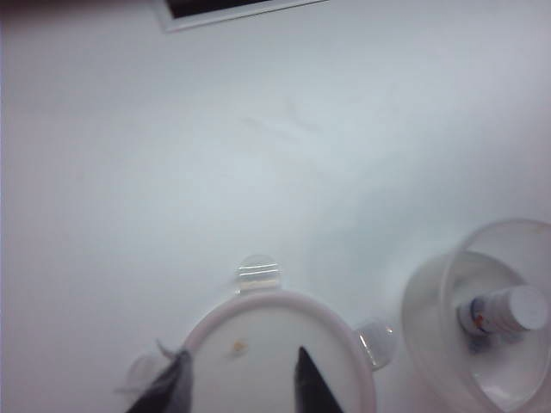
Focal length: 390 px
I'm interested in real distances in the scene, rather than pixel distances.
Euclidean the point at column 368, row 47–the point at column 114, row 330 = 36.6 cm
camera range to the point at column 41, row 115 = 32.6 cm
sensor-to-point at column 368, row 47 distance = 42.5 cm
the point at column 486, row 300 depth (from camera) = 31.0 cm
